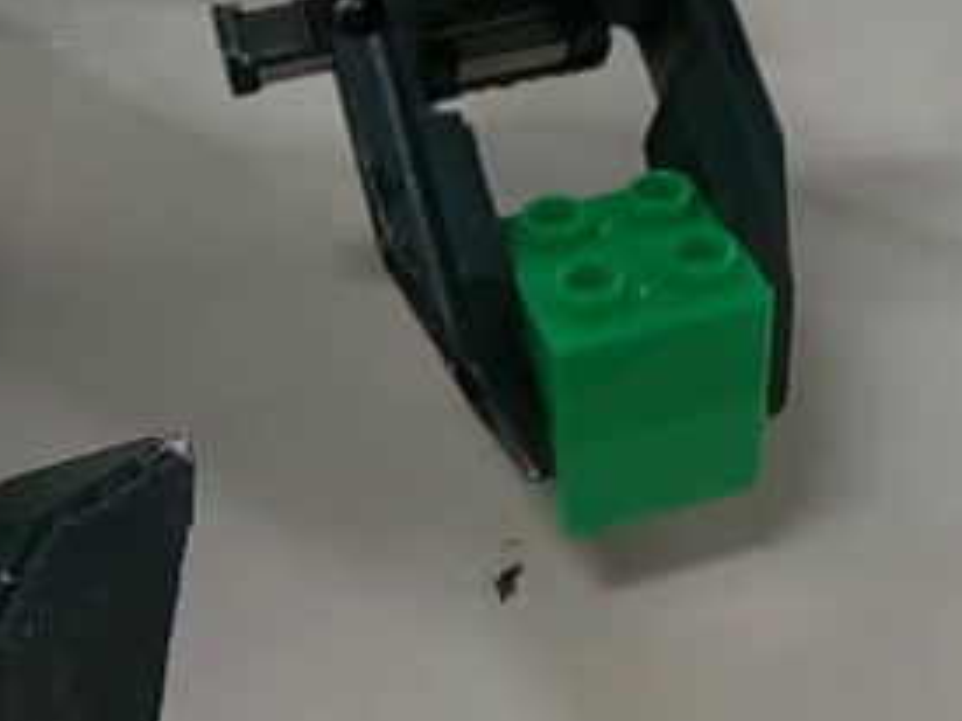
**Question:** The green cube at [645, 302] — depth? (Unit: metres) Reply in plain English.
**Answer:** The distance between the lens and the green cube at [645, 302] is 0.176 m.

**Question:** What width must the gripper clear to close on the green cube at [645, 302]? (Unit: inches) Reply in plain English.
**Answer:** The span of the green cube at [645, 302] from edge to edge is 1.2 in.

